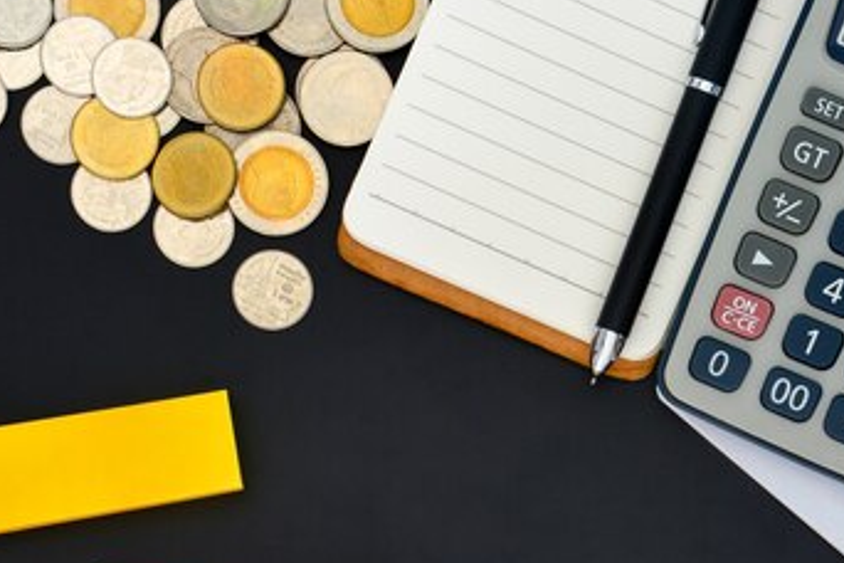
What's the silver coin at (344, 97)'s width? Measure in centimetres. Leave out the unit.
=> 2.3
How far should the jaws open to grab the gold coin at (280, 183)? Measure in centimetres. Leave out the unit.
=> 2.5
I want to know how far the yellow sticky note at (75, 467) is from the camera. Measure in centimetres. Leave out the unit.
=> 57.1
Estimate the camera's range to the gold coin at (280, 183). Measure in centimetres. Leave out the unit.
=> 58.0
